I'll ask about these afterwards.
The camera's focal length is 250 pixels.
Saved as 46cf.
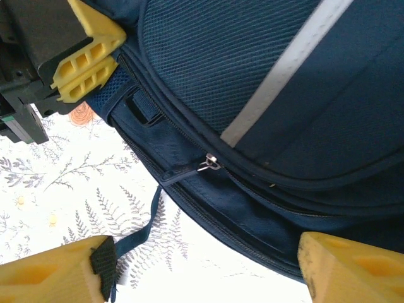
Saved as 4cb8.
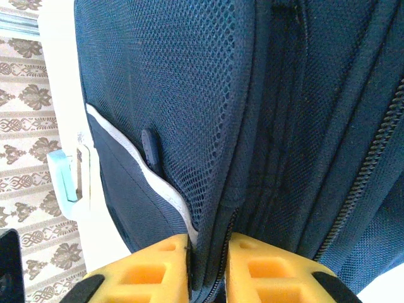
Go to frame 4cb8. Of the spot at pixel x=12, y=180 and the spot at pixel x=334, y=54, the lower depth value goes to the spot at pixel x=334, y=54.
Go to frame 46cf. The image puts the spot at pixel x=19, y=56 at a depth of 13.6 centimeters.
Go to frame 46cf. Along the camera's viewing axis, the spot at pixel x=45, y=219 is 27.9 centimeters out.
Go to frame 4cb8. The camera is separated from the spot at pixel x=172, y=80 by 9.6 centimeters.
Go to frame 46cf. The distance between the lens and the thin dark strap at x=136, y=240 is 23.1 centimeters.
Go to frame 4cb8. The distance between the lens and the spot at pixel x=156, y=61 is 10.1 centimeters.
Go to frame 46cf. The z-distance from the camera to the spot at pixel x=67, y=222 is 26.7 centimeters.
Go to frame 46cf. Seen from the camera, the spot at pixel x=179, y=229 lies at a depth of 22.2 centimeters.
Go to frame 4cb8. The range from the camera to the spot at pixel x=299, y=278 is 6.0 centimeters.
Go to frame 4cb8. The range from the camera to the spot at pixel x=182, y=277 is 6.3 centimeters.
